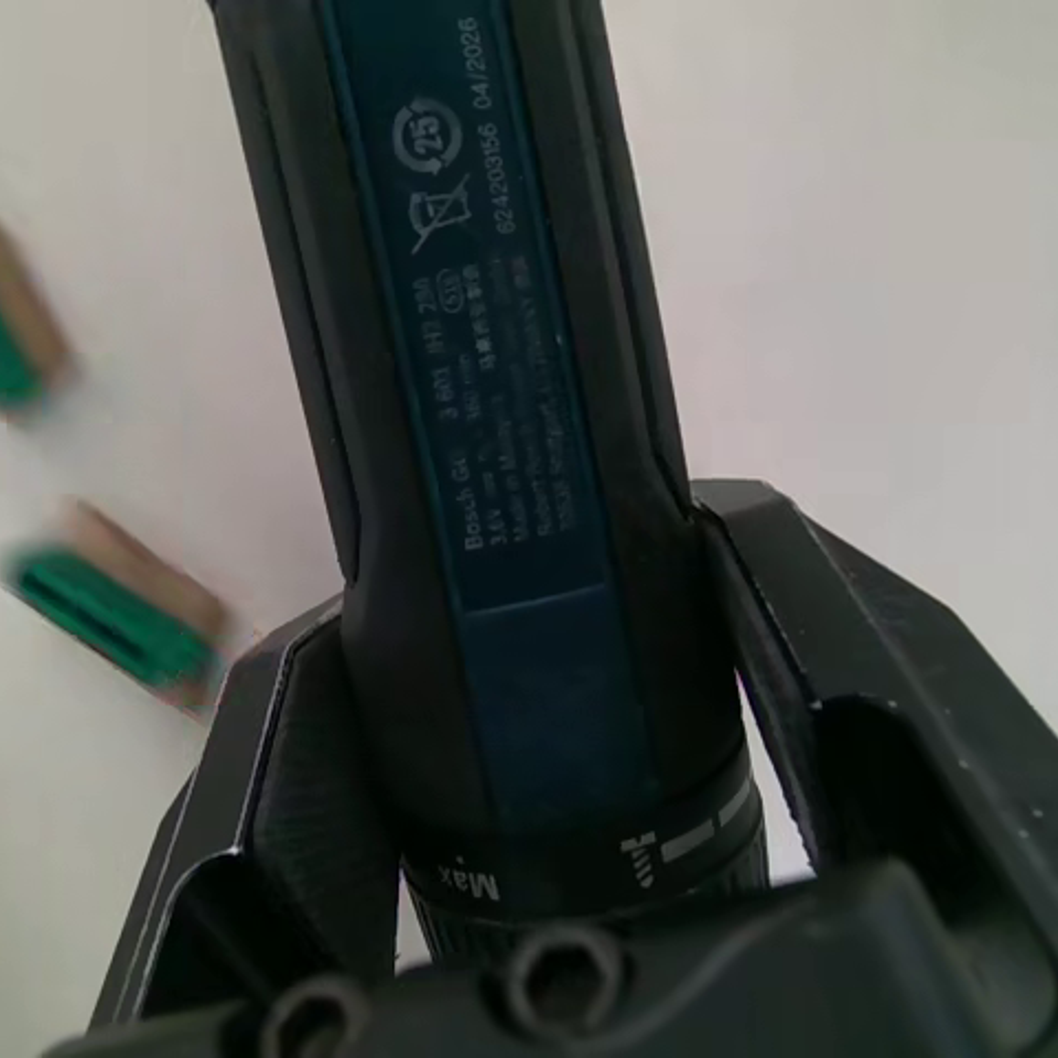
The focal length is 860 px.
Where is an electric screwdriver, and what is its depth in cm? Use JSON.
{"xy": [541, 655], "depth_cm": 7.1}
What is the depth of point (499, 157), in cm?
6.5
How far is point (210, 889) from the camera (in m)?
0.061
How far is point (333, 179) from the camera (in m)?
0.065
